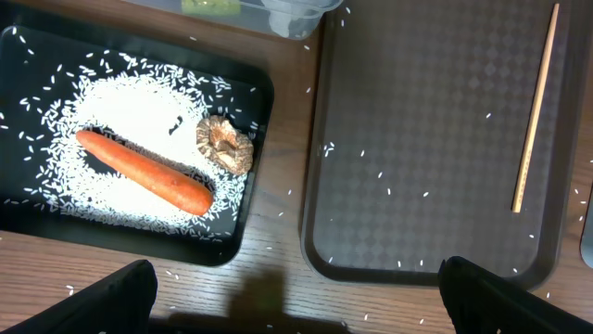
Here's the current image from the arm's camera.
Prompt: How far should the fingers shift up or down, in the wrist frame, to be in line with the thin wooden chopstick in millimetres?
Response: Up 3 mm

Prompt: How far does the orange carrot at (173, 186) sit to either side of the jaws in millimetres?
Response: Left 114 mm

Prompt: State the distance between the gripper fingertips and the black tray at (77, 37). (in millimetres)
Response: 321 mm

Prompt: How far does the arm still need to advance before the fingertips are even with the thin wooden chopstick in millimetres?
Response: 275 mm

